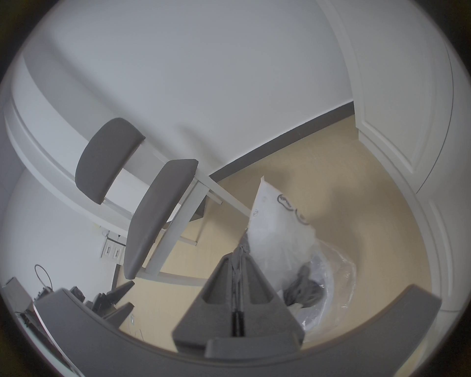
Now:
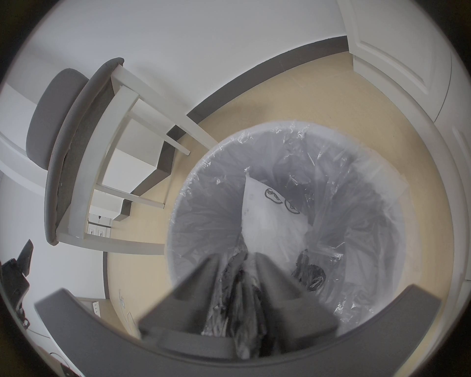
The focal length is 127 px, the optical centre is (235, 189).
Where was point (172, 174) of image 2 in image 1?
[205, 217]
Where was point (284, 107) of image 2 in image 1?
[300, 178]
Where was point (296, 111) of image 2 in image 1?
[309, 183]
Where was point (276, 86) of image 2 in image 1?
[294, 154]
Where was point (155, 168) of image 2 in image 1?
[193, 213]
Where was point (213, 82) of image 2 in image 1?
[244, 147]
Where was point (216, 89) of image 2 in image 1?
[246, 152]
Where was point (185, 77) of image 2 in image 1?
[222, 141]
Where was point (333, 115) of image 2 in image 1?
[337, 189]
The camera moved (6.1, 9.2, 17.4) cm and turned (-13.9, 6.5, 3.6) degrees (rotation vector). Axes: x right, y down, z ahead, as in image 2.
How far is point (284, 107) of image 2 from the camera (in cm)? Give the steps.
Same point in image 1: (300, 178)
Lens distortion: too large to triangulate
Depth ≈ 40.9 cm
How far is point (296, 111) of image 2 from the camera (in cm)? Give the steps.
Same point in image 1: (309, 183)
Lens distortion: too large to triangulate
Depth ≈ 37.4 cm
